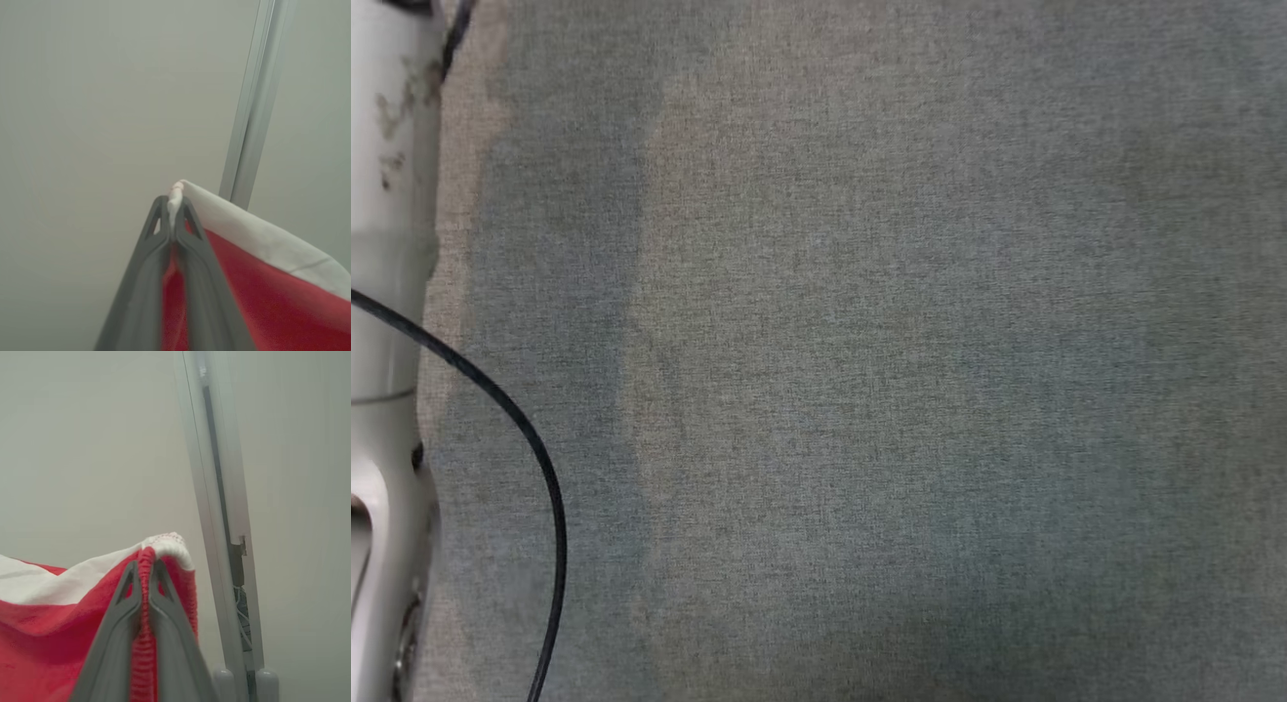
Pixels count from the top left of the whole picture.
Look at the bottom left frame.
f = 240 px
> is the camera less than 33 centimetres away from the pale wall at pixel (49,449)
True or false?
False
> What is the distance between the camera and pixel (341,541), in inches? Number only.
13.5
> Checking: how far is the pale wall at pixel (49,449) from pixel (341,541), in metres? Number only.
0.511
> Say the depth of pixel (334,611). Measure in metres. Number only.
0.367
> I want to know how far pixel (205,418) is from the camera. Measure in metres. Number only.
0.364
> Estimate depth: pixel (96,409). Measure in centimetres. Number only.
40.2
